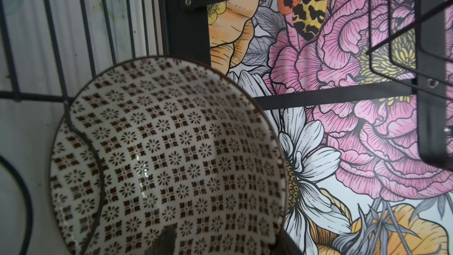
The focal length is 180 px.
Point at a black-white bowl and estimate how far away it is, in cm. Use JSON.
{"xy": [166, 157], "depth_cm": 12.4}
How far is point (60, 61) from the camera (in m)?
0.104
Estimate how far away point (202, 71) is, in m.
0.080
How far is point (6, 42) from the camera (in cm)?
8.4
